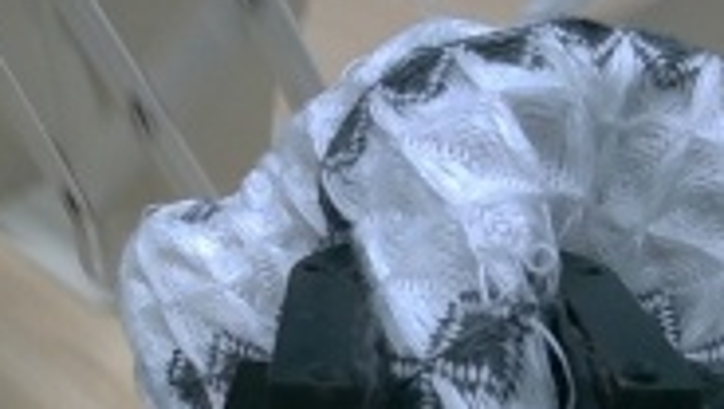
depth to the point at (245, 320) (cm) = 10
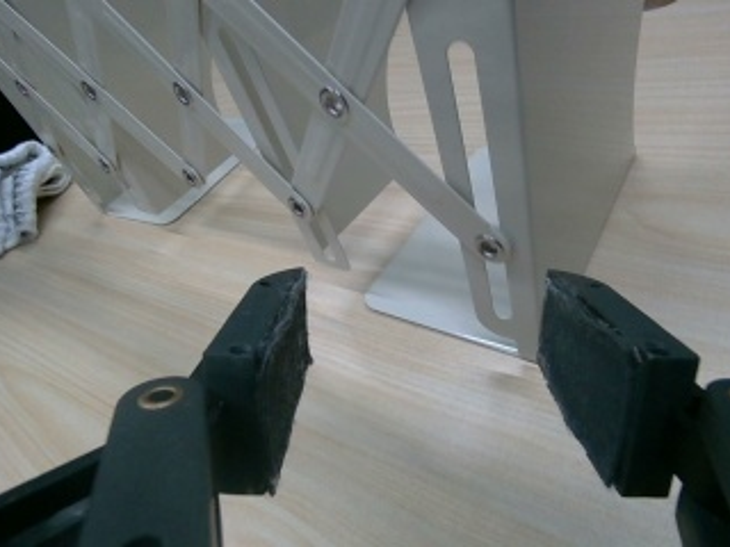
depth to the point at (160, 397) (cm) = 7
